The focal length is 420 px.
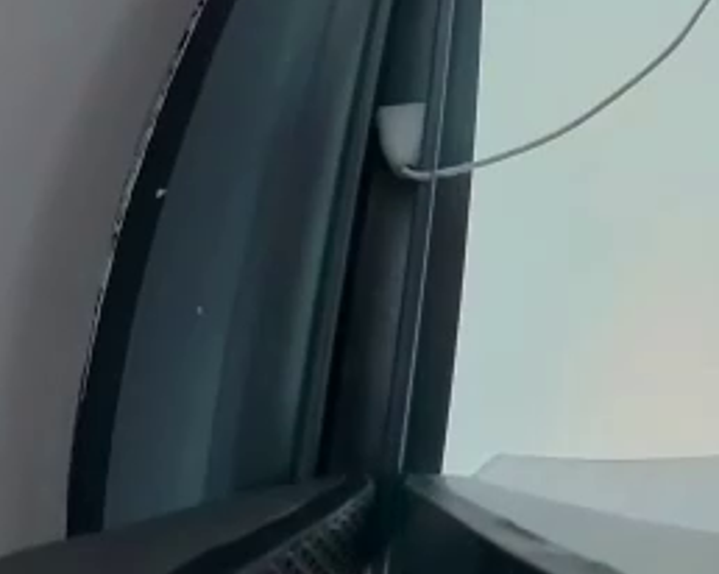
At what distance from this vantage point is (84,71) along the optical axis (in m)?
0.15

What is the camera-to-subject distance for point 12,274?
0.459 ft

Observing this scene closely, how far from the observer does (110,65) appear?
165mm

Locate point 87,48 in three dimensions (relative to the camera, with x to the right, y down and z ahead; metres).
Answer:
(-0.121, -0.102, 0.153)

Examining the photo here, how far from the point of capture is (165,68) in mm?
193

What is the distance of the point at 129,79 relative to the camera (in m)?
0.18

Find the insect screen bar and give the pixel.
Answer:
[436, 107]

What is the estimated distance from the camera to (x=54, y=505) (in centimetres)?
16.2

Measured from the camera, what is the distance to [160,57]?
189mm

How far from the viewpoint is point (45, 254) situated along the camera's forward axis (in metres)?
0.15

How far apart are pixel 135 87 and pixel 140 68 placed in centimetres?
1.1

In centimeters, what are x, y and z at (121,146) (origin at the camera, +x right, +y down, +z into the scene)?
(-11.3, -6.5, 17.9)
